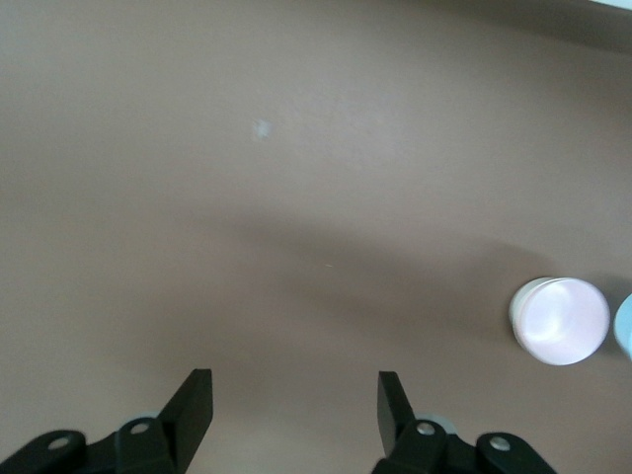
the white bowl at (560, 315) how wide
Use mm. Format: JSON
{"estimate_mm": 129}
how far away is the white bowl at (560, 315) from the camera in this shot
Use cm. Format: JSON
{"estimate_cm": 53.8}
